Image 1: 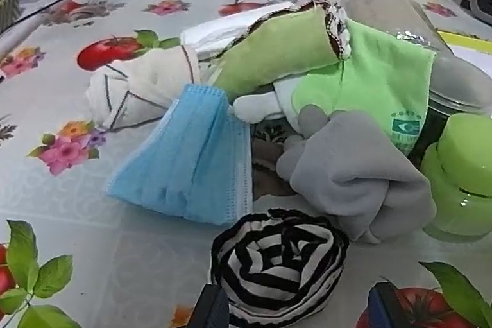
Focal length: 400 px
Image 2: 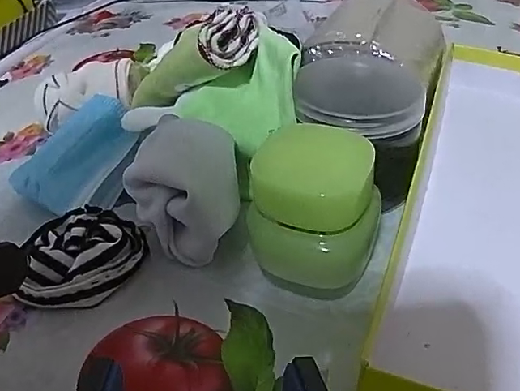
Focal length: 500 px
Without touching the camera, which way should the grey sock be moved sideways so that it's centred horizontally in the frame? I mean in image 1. Left.
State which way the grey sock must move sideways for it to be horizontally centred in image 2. Right.
